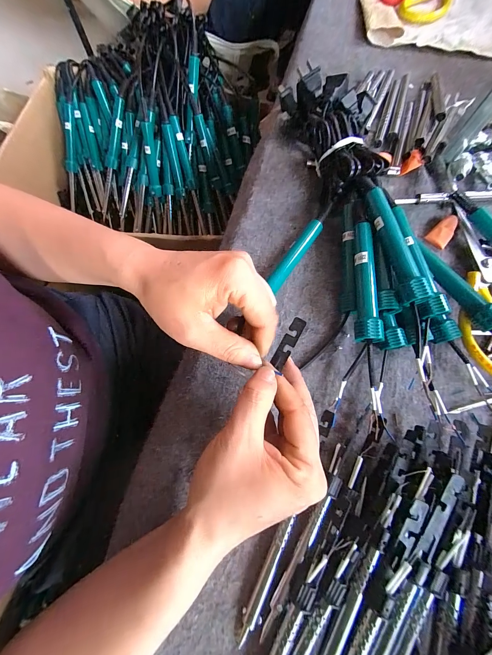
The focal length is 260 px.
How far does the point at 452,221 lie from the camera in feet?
0.965

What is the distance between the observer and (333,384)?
0.264 metres

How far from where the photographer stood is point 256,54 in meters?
0.602

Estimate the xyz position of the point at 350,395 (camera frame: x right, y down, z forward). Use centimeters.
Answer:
(10.4, 6.8, 26.0)

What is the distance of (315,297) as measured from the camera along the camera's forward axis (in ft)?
0.945

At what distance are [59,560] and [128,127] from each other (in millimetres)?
685

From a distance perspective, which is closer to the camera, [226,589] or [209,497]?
[209,497]

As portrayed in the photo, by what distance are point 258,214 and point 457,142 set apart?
0.234 metres

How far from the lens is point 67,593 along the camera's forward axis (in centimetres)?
21.2

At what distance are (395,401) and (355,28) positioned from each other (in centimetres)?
53.1

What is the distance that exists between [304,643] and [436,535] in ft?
0.426

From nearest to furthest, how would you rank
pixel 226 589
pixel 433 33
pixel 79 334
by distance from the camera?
pixel 226 589 → pixel 79 334 → pixel 433 33

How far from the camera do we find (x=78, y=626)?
190 millimetres

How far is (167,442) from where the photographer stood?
25.8 cm

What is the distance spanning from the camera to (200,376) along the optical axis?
0.271 m

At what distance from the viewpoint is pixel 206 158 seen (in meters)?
0.497

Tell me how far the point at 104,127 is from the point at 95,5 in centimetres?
32.9

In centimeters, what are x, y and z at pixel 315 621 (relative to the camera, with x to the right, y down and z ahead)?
(5.3, 22.4, 19.8)

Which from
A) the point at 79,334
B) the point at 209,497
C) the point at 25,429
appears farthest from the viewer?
the point at 79,334

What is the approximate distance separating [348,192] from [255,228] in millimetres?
107

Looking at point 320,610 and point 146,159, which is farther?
point 146,159

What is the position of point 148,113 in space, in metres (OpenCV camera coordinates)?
(-0.166, -0.364, 0.441)
